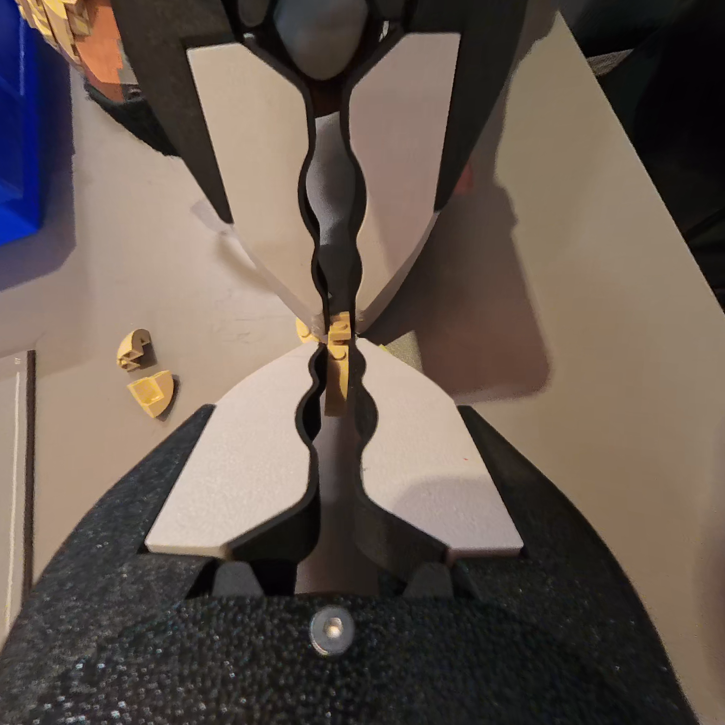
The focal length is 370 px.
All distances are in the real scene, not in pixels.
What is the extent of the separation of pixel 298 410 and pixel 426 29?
9.5cm

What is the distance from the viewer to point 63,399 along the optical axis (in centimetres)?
17.4

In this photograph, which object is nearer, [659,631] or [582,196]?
[659,631]

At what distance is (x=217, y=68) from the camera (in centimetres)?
9.0

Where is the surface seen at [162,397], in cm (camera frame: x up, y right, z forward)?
(-1.6, -9.1, 16.2)

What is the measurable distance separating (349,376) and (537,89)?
0.17m

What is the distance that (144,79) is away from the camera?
0.09m

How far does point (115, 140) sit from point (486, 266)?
224 millimetres

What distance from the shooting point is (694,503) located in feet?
0.44

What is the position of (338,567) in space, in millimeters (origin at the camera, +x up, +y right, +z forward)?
(-79, -10, 141)

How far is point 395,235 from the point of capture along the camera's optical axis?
121mm

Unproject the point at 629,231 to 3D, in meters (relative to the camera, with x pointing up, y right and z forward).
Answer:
(0.053, 0.108, 0.163)

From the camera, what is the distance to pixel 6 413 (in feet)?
0.57

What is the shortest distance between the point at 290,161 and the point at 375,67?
0.03 meters

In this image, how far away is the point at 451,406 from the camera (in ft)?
0.32

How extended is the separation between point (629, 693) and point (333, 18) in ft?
0.49

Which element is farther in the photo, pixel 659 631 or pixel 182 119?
pixel 659 631

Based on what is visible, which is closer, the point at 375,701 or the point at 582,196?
the point at 375,701

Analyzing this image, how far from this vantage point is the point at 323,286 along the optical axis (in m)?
0.13

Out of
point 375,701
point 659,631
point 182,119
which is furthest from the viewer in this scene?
point 659,631

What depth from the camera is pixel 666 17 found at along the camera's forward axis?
30.9 centimetres

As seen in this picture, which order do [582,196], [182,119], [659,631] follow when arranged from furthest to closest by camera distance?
[582,196], [659,631], [182,119]

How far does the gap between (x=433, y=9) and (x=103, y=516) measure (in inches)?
5.01
